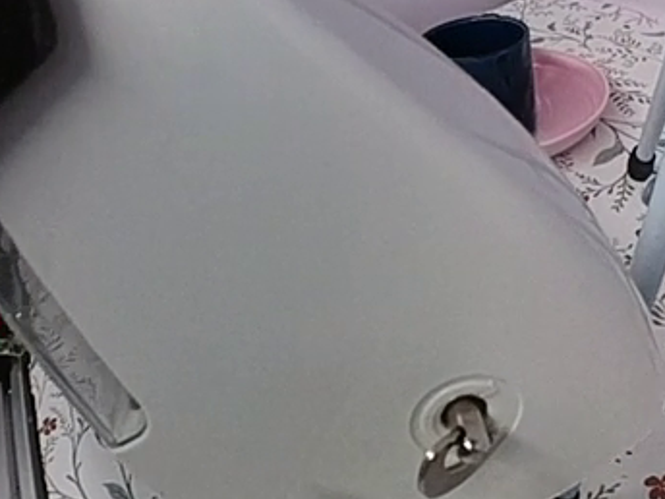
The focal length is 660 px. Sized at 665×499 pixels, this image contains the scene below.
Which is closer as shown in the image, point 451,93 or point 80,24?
point 80,24

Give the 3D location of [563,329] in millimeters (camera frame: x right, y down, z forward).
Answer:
(39, 14, 106)

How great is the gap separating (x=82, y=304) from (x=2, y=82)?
3.7cm

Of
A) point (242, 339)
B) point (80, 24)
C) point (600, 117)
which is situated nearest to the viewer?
point (80, 24)

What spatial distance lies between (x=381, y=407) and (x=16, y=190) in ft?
0.22

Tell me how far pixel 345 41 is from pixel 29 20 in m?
0.04

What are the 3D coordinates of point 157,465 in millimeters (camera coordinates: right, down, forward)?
(-32, 40, 114)

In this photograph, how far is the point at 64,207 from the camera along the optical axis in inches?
3.57

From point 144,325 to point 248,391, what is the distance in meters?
0.02

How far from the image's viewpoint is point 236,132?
0.284ft

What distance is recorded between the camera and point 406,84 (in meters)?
0.09

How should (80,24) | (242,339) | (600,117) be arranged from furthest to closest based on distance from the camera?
(600,117), (242,339), (80,24)

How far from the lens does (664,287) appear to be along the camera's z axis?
35.4 centimetres

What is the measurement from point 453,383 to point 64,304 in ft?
0.21

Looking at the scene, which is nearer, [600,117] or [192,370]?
[192,370]

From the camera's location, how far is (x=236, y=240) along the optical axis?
3.68 inches

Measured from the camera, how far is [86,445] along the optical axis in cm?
37.7

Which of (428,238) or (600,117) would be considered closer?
(428,238)

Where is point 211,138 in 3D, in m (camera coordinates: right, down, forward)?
(-0.016, -0.015, 0.087)

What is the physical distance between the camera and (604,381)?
0.369 ft

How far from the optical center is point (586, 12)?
692mm

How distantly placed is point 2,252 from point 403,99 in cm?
6.6

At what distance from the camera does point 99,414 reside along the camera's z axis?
0.373ft
